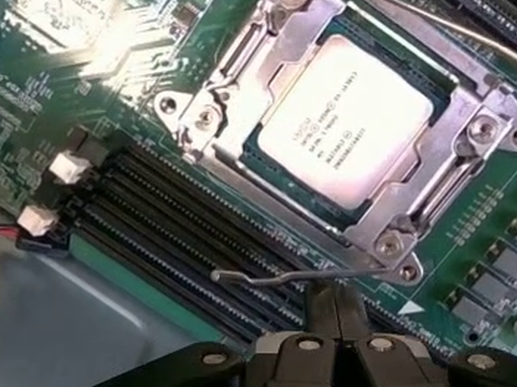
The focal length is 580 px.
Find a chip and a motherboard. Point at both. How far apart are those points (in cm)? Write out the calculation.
Chip: pixel (348, 119), depth ≈ 17.1 cm
Motherboard: pixel (413, 44), depth ≈ 16.9 cm
Offset across the image ≈ 2.9 cm
Depth offset = 17.1 − 16.9 = 0.2 cm
Total distance = √(offset across the image² + depth offset²) = √(2.9² + 0.2²) = 2.9 cm
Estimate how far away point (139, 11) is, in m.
0.177
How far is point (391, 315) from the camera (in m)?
0.193
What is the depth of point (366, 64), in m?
0.168
